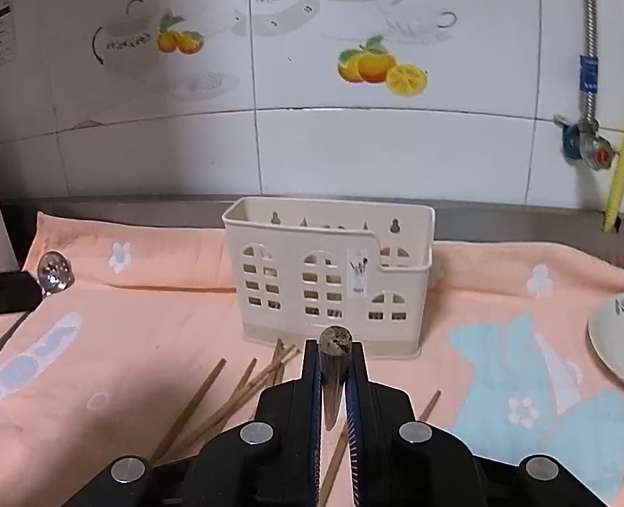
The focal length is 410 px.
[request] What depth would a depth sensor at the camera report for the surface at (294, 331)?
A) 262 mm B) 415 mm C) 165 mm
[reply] B) 415 mm
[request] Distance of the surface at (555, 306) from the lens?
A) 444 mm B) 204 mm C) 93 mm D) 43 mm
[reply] A) 444 mm
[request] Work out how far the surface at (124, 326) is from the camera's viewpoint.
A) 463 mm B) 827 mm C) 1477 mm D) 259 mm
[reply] A) 463 mm
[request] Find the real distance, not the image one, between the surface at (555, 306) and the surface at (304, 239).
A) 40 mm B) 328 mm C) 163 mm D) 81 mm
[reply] B) 328 mm
